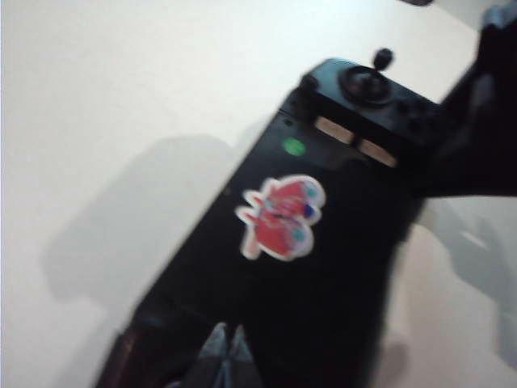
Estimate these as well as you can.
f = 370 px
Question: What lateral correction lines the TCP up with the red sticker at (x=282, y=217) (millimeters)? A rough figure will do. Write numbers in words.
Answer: right by sixteen millimetres

